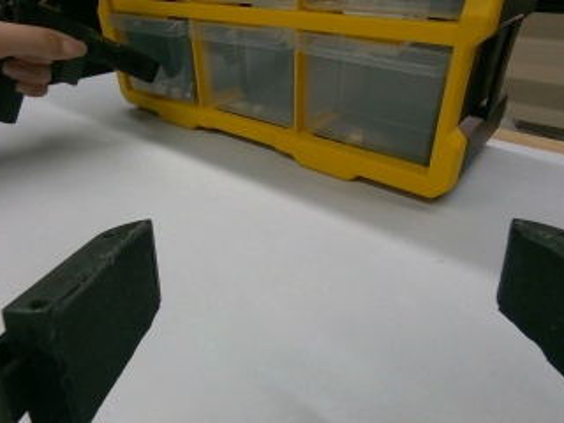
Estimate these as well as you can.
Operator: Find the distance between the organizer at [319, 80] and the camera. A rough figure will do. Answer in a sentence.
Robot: Along the camera's viewing axis, the organizer at [319, 80] is 30 cm out.
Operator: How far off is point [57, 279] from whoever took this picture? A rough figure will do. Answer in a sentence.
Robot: The camera sees point [57, 279] at a depth of 7 cm.
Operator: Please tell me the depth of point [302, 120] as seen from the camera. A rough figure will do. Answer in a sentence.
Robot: The camera is separated from point [302, 120] by 32 cm.
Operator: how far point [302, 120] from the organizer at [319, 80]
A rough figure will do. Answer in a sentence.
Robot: The distance of point [302, 120] from the organizer at [319, 80] is about 4 cm.
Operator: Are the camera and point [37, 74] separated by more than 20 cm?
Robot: Yes.
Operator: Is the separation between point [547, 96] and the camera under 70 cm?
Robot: No.
